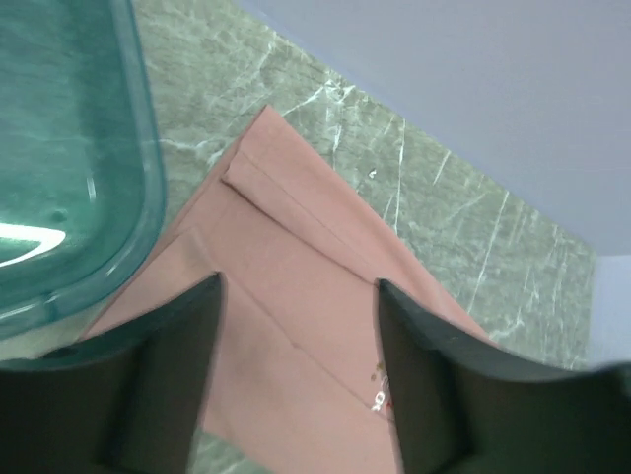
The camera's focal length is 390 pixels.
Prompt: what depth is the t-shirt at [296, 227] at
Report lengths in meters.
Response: 0.39 metres

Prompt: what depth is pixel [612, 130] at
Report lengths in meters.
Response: 0.43 metres

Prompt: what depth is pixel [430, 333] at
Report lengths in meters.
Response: 0.09 metres

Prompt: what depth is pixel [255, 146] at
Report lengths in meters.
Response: 0.36 metres

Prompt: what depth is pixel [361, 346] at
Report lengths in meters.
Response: 0.43 metres

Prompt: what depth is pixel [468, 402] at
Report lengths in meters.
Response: 0.06 metres

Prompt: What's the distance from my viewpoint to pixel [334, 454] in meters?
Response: 0.40 metres

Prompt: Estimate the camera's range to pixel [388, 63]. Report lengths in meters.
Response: 0.41 metres

